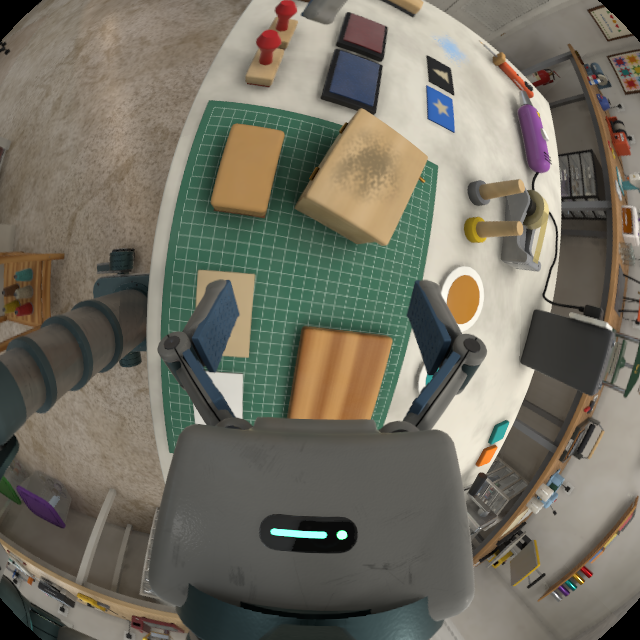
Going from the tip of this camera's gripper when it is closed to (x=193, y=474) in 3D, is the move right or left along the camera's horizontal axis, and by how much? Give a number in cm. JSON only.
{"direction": "left", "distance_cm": 3.0}

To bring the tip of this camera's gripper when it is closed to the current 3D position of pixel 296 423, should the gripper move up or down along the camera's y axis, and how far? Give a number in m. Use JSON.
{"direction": "down", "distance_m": 0.039}

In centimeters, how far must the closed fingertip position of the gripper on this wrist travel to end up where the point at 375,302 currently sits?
17.2

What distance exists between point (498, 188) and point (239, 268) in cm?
34.3

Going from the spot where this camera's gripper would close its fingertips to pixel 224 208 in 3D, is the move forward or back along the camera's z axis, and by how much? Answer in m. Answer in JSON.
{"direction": "forward", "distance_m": 0.075}

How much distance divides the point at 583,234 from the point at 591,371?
1851 millimetres

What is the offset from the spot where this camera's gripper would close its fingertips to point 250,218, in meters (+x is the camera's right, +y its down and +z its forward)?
(-0.072, -0.090, 0.103)

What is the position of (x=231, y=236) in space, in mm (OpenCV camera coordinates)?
(-89, -84, 238)

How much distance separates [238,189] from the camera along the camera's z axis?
203mm

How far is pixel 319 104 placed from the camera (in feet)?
0.740

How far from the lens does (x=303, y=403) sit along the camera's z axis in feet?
0.929

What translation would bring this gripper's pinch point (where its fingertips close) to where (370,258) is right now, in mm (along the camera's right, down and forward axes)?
(56, -57, 146)

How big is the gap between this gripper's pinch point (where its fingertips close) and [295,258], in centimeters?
13.7

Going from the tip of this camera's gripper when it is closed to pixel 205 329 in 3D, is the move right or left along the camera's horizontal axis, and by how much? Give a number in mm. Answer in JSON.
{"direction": "left", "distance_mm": 51}

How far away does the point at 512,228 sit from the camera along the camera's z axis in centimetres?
23.6

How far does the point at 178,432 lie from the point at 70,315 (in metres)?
0.312

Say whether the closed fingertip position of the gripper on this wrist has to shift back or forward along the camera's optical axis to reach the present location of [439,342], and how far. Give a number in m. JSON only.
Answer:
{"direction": "back", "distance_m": 0.039}

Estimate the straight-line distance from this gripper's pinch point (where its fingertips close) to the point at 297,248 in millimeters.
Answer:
140

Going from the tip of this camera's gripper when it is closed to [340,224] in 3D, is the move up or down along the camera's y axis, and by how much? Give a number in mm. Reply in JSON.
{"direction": "up", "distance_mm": 78}

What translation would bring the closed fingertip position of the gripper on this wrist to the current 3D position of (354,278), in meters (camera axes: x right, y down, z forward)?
(0.037, -0.034, 0.146)
